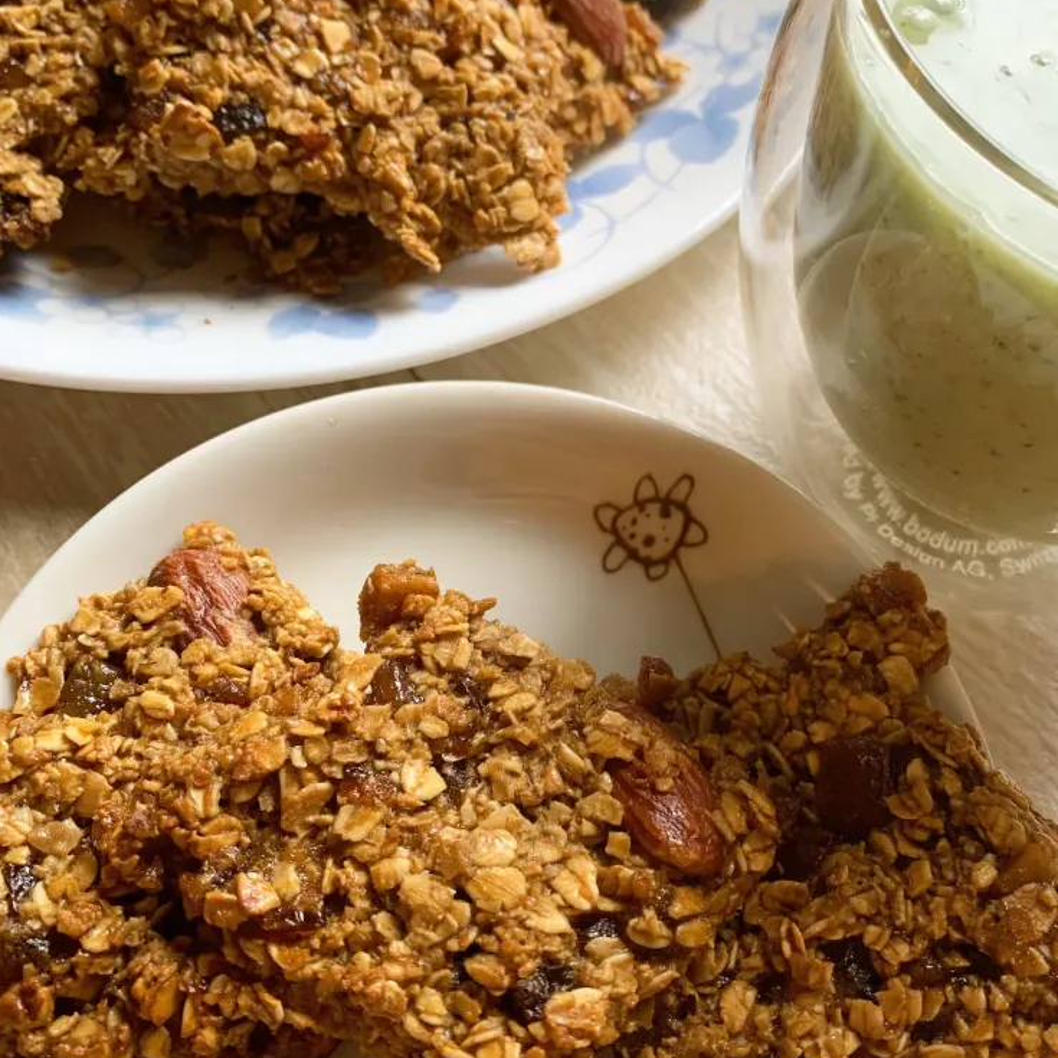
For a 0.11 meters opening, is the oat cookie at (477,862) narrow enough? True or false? True
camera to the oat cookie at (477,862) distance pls 244 millimeters
